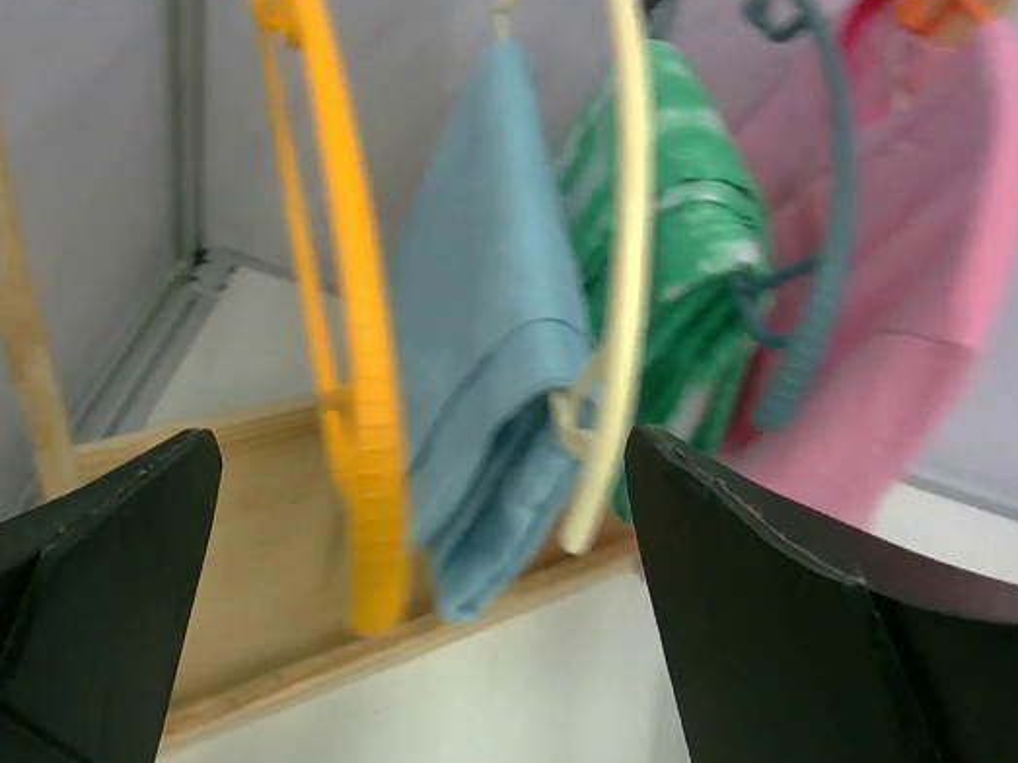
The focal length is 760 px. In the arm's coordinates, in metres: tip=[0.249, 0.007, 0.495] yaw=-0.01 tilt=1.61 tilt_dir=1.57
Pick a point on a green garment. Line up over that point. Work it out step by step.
Green garment: pixel (688, 252)
Going straight down, the gripper lands: below the image
Offset right in the image ≈ 0.157 m
Offset up in the image ≈ 0.209 m
Image right, in the arm's axes = (cos(yaw), sin(yaw)) = (cos(-0.01), sin(-0.01)) = (1.000, -0.010)
Image up, in the arm's axes = (-sin(yaw), cos(yaw)) = (0.010, 1.000)
Move = offset right × image right + offset up × image up = 0.157 × (1.000, -0.010) + 0.209 × (0.010, 1.000) = (0.159, 0.207) m
New position = tip + move = (0.249, 0.007) + (0.159, 0.207) = (0.408, 0.214) m
Length of the move = √(0.159² + 0.207²) = 0.261 m
Lined up to begin with (within 0.02 m)? 0.261 ≥ 0.02, so no
